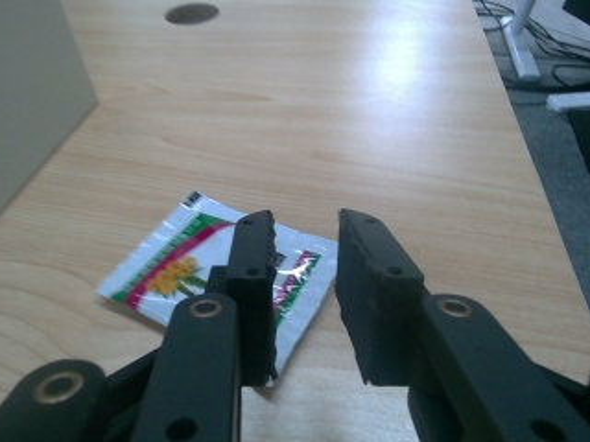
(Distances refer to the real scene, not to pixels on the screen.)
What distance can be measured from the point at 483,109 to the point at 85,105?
254 mm

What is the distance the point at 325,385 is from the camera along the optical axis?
0.145 m

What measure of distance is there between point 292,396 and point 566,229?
3.822 ft

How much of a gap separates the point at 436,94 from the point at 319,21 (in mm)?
139

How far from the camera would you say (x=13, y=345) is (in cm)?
15.1

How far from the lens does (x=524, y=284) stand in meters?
0.173

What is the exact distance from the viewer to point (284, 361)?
146mm

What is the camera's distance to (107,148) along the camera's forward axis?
0.231 metres

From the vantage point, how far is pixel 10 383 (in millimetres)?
141

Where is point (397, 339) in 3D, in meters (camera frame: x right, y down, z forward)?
(0.019, 0.022, 0.077)

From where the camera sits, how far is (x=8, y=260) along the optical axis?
0.581 ft

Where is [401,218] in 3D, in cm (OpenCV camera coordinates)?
(5.1, -0.1, 19.7)

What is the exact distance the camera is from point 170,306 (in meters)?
0.153

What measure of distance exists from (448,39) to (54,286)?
0.323 metres

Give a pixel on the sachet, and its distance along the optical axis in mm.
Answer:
[176, 267], 165 mm

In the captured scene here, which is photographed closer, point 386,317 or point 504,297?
point 386,317

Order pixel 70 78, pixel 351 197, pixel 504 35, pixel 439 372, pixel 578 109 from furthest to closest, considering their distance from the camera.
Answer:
pixel 504 35
pixel 578 109
pixel 70 78
pixel 351 197
pixel 439 372

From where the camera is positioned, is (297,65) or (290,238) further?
(297,65)
